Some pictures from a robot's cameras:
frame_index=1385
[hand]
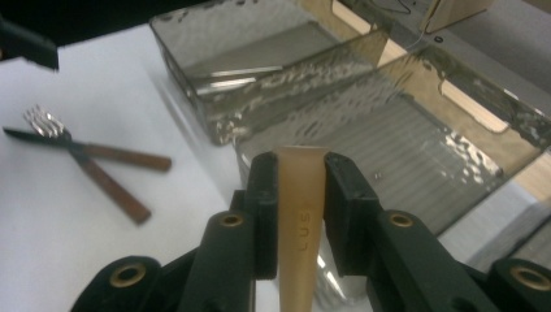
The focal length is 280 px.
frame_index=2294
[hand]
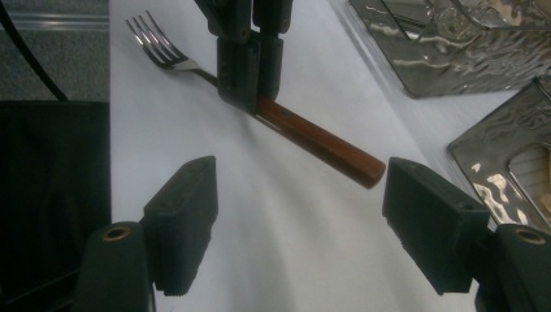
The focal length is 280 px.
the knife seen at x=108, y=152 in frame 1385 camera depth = 31 centimetres
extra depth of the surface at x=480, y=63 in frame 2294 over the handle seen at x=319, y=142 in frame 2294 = 9 centimetres
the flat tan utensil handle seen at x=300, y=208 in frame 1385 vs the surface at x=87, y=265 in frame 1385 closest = The flat tan utensil handle seen at x=300, y=208 in frame 1385
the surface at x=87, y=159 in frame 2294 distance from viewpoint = 22 centimetres
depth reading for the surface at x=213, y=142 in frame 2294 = 18 centimetres
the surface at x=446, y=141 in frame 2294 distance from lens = 24 centimetres
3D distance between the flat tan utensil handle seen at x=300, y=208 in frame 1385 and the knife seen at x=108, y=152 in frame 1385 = 29 centimetres
